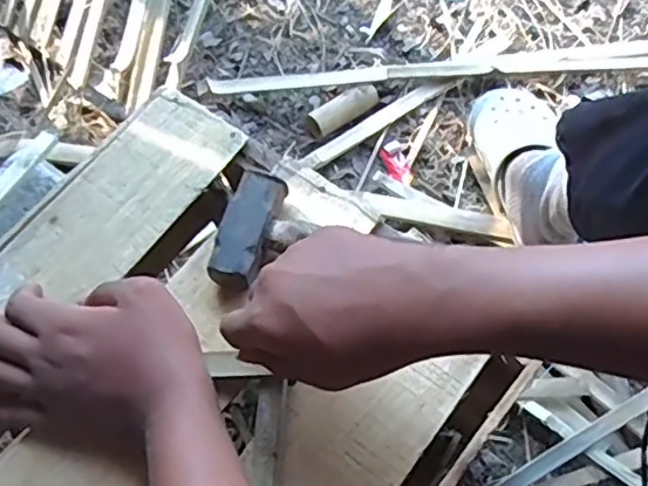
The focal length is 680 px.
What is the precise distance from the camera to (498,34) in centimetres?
97.4

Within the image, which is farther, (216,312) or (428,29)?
(428,29)

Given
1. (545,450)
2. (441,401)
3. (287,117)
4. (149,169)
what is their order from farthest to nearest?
(287,117) > (545,450) > (149,169) > (441,401)

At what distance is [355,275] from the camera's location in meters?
0.347

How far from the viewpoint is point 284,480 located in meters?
0.423

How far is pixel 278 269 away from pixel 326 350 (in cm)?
5.3

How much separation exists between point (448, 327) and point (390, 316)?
0.094ft

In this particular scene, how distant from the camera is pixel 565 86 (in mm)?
936

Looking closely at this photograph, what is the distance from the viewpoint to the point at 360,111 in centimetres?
91.4

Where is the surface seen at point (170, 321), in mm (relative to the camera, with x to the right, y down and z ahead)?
(-97, 50, 431)

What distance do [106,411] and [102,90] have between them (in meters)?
0.587

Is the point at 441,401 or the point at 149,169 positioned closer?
the point at 441,401

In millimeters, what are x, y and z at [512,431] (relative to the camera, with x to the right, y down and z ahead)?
(216, 216, 774)

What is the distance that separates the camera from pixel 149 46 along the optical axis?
2.724 feet

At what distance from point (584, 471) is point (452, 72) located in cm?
54.3

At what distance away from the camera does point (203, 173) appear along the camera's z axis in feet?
1.713

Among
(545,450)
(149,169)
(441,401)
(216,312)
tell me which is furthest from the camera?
(545,450)

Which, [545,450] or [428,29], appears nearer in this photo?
[545,450]

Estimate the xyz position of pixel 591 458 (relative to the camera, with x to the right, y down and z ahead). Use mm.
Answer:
(287, 232, 724)

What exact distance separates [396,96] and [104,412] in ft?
2.157

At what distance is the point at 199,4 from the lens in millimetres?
798

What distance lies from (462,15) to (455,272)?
772mm

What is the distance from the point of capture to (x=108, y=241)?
0.505 meters
